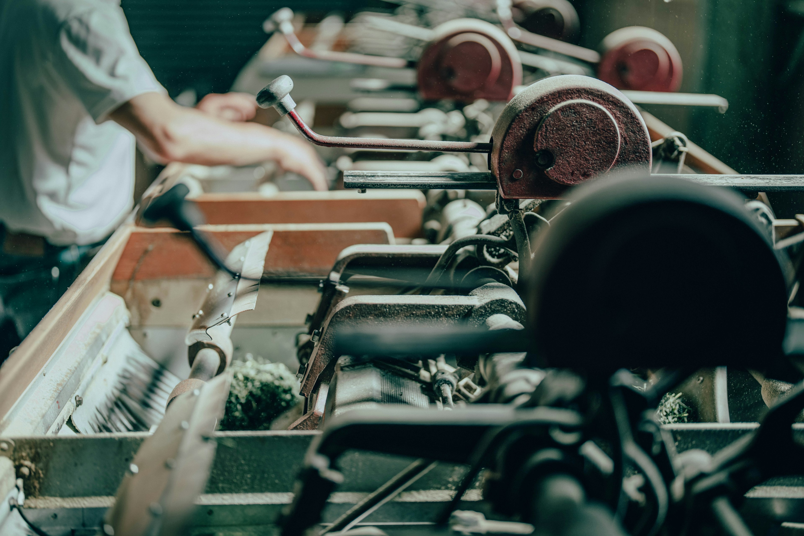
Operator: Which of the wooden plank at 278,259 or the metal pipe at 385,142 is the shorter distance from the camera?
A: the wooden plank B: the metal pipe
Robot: B
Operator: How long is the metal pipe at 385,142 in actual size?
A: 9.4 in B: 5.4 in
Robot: A
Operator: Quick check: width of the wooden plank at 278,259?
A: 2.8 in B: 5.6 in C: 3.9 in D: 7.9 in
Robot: C
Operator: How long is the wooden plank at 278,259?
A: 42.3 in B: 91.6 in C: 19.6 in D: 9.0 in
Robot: C
